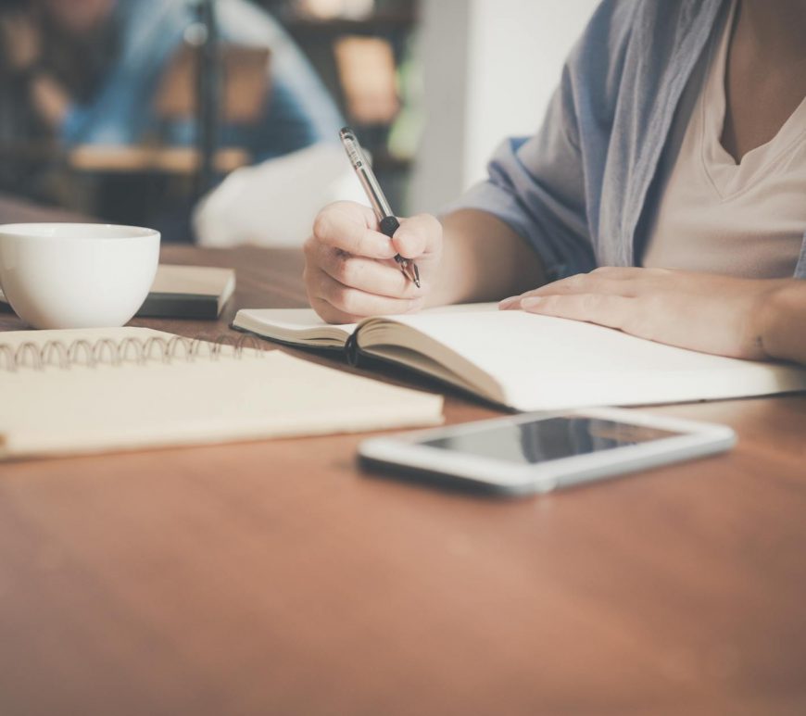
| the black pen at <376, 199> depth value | 32.5 inches |
